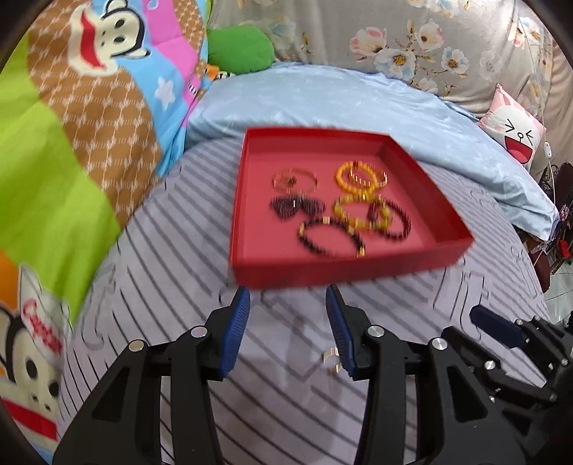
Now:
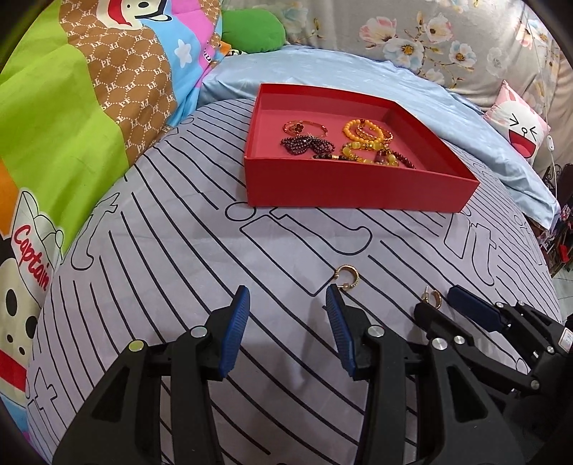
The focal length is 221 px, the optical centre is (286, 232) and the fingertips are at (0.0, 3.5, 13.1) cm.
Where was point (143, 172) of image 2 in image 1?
[135, 244]
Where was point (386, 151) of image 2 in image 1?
[379, 203]
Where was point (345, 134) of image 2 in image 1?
[337, 183]
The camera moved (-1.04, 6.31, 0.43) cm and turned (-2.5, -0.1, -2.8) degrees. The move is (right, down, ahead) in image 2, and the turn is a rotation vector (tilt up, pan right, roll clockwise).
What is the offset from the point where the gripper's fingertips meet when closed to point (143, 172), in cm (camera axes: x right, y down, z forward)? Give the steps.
Match in image 1: (135, 244)
Lens distortion: too large to triangulate
Depth by eye ≈ 20.6 cm
Right of the camera ≈ -16.2 cm
Down from the camera ≈ -6.8 cm
From the fingertips = (right, down, depth) − fingertips = (-16.2, -6.8, 20.6) − (0.0, 3.5, 13.1) = (-16.2, -10.3, 7.5) cm
Would the fingertips close on that exact spot? no
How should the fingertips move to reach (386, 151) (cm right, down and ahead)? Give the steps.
Match in image 1: (379, 203)
Lens distortion: too large to triangulate
Depth by eye ≈ 25.5 cm
Right of the camera ≈ 13.1 cm
Down from the camera ≈ -10.7 cm
From the fingertips = (right, down, depth) − fingertips = (13.1, -10.7, 25.5) − (0.0, 3.5, 13.1) = (13.1, -14.2, 12.4) cm
Would the fingertips close on that exact spot? no
